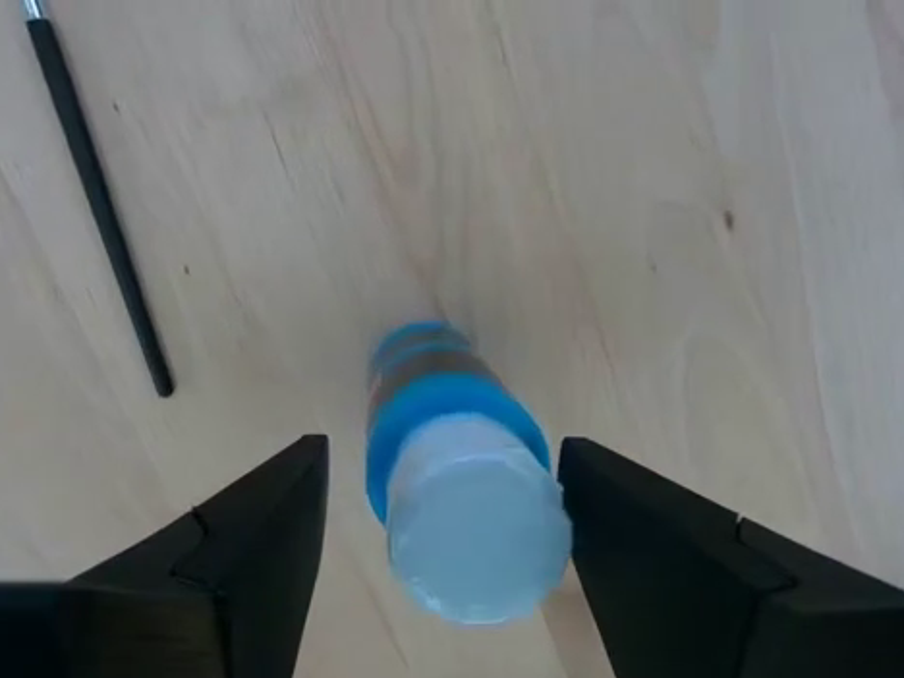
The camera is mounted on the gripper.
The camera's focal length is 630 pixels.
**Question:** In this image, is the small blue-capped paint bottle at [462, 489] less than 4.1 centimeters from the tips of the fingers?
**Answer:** Yes.

